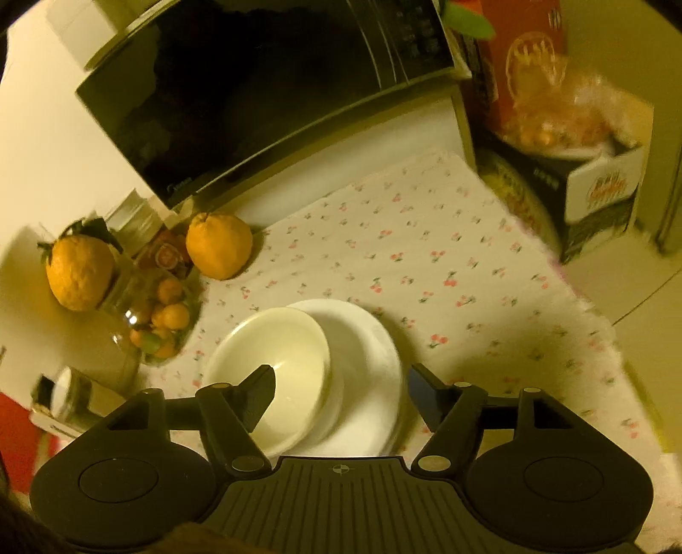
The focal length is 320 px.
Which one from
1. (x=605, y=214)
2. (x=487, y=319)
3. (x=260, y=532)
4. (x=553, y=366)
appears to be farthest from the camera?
(x=605, y=214)

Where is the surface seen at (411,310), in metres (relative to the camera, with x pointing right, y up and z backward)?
(0.065, -0.013, -0.292)

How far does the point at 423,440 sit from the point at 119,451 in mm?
214

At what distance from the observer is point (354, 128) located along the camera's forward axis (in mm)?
414

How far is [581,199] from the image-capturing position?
42.7cm

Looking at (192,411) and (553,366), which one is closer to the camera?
(192,411)

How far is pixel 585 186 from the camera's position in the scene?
1.341 feet

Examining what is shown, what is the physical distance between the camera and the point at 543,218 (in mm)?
531

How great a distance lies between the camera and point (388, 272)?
0.330 meters

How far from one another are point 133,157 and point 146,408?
0.390m

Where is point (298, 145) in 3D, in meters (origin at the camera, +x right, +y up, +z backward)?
(-0.062, 0.217, -0.422)

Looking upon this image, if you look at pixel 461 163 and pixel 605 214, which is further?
pixel 605 214

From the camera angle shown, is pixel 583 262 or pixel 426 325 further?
pixel 583 262

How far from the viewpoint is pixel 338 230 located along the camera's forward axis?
0.404 m

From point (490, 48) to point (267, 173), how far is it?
44.3 cm

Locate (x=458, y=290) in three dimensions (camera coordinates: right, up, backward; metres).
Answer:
(0.108, 0.005, -0.283)

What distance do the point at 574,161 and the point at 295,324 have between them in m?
0.532

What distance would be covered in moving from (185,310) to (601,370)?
1.531 ft

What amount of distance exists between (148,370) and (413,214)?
0.423 meters

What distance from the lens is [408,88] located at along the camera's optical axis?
39.6 centimetres

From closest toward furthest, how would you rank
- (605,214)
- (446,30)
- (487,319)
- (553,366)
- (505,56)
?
1. (553,366)
2. (487,319)
3. (446,30)
4. (505,56)
5. (605,214)

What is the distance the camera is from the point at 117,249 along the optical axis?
36.1cm

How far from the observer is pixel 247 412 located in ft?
0.344
